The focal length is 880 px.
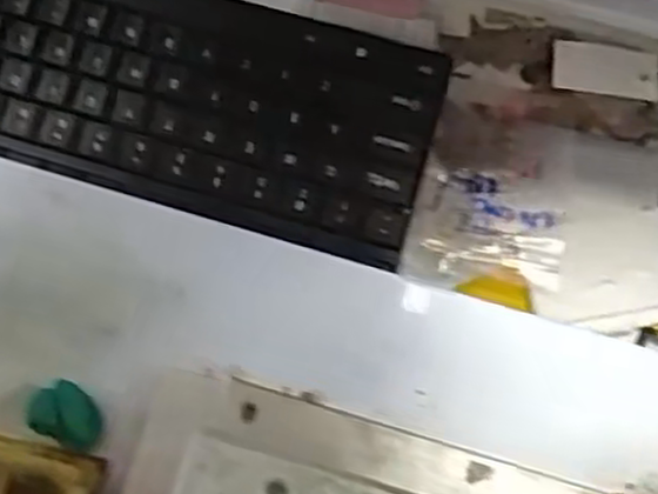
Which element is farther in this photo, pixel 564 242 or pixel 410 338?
pixel 564 242

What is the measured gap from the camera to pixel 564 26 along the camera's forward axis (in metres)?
0.432

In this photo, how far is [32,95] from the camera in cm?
38.8

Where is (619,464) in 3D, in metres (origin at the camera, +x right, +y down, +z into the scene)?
(0.100, 0.074, 0.320)

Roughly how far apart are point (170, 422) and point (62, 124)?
6.05 inches

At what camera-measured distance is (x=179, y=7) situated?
0.398 metres

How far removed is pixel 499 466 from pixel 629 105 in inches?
8.87

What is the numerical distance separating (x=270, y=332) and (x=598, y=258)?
16.2cm

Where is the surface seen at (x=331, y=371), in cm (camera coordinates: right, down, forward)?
(0.1, 4.4, 32.1)

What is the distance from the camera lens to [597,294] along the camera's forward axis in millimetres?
396

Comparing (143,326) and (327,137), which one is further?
(327,137)

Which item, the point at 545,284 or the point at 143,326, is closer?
the point at 143,326

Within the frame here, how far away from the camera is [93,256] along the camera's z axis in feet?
1.069

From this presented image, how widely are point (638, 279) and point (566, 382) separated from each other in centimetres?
9.1

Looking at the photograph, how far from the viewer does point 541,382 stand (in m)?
0.327

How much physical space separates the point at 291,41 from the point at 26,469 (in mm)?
216

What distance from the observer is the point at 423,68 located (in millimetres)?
400

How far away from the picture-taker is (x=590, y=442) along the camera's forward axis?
32.2 centimetres

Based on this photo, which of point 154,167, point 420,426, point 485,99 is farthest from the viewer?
point 485,99

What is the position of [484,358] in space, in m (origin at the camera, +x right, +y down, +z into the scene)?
(0.056, 0.040, 0.327)

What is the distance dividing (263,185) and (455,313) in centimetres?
10.7

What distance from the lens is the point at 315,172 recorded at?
1.271ft

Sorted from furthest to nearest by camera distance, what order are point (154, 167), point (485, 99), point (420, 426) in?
point (485, 99)
point (154, 167)
point (420, 426)
